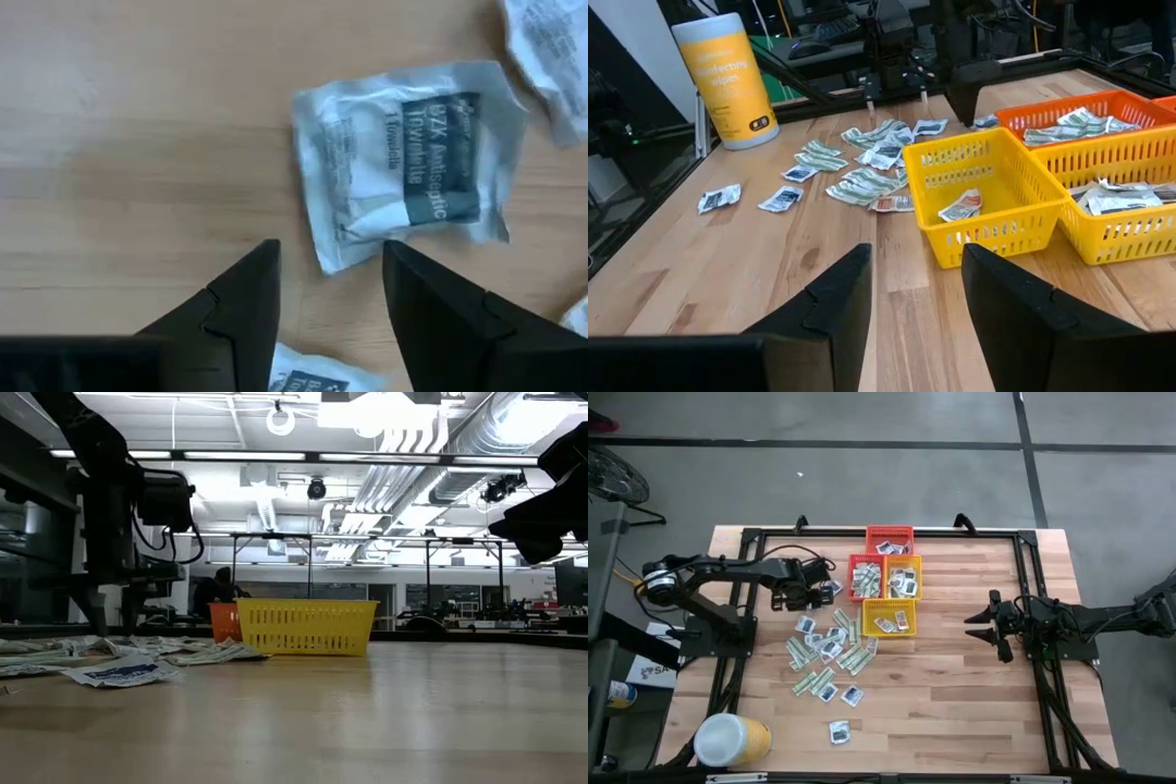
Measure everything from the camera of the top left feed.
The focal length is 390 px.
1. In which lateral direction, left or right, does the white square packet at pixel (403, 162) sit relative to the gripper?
right
